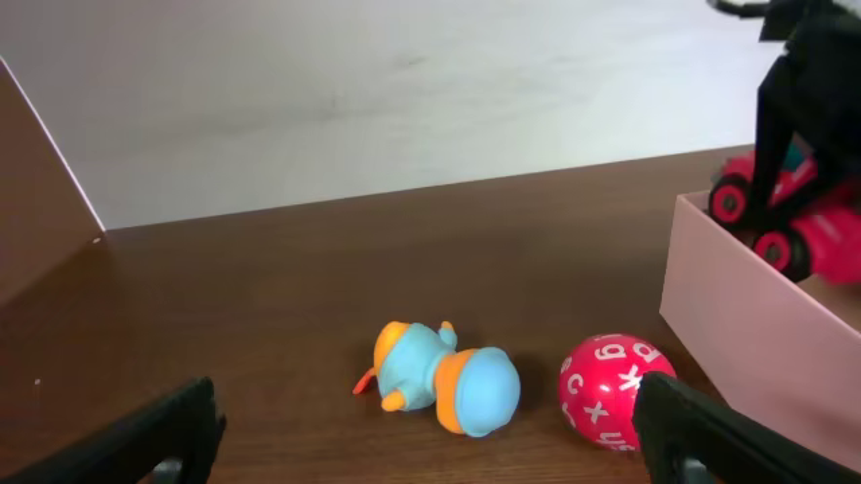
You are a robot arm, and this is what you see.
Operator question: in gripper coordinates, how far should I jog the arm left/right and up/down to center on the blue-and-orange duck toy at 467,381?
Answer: 2.0 cm to the right; 11.1 cm down
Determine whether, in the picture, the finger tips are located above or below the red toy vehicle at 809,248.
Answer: Below
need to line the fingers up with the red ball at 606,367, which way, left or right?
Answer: Right
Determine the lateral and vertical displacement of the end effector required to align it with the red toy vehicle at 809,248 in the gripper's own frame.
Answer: 19.3 cm to the right; 2.7 cm down
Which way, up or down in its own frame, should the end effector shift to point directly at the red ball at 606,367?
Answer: Down
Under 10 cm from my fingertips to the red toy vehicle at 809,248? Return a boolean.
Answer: False
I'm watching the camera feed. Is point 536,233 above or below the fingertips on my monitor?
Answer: Above
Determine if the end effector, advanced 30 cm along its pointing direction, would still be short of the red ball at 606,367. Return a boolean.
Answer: False
